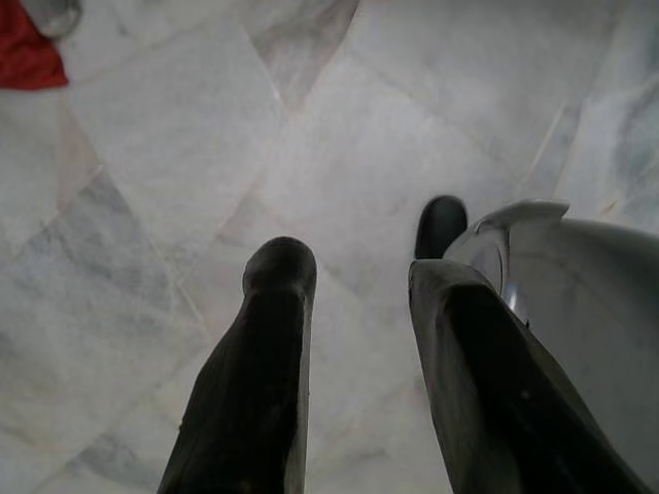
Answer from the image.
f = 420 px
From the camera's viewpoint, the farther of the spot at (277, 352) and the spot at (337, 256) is the spot at (337, 256).
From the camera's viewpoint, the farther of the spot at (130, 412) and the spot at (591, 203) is the spot at (130, 412).
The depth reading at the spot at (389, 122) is 58.5 cm.
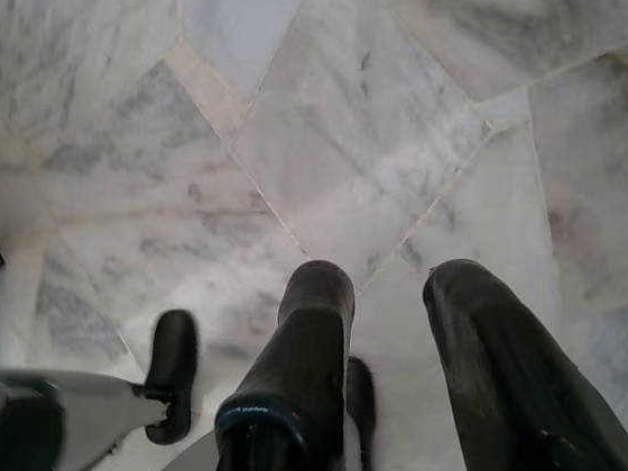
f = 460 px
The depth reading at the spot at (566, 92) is 60.3 cm.
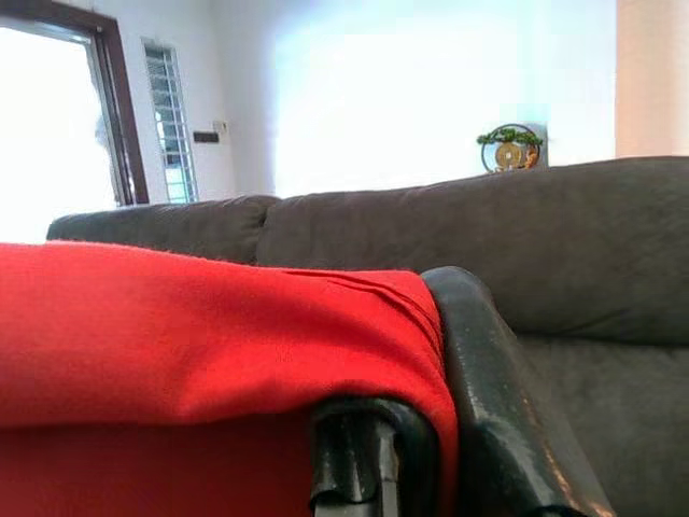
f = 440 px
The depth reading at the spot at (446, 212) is 55.9 cm.
